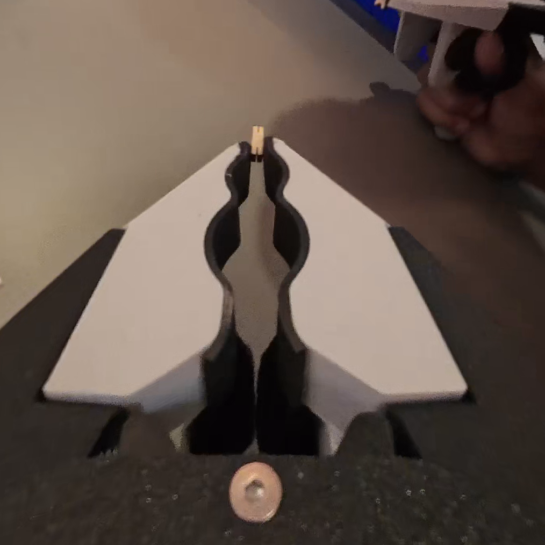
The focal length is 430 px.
[request] What is the distance between the camera and pixel <478, 315> in centimetres? Answer in a sentence.
[reply] The z-distance from the camera to pixel <478, 315> is 8.0 cm.
[request] What's farther from the viewpoint: pixel <538, 288> or pixel <72, 305>? Answer in a sentence.
[reply] For pixel <538, 288> versus pixel <72, 305>, the deeper object is pixel <538, 288>.
[request] Is pixel <479, 370> set back farther from the camera than pixel <509, 328>?
[reply] Nope.
